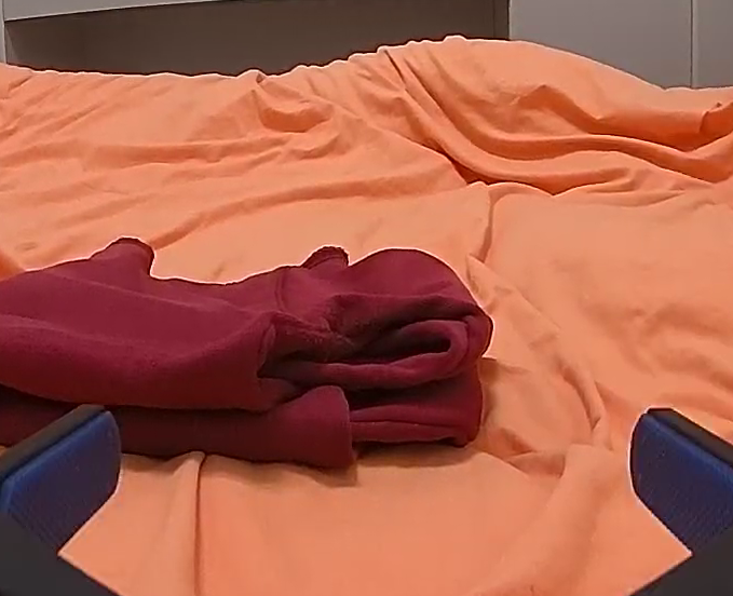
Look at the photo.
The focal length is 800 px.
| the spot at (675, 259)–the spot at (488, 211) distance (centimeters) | 23.6 |
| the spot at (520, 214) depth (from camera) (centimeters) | 71.0 |
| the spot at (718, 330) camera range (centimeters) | 46.3 |
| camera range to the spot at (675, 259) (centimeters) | 52.2 |
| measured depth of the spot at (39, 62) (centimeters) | 205.1 |
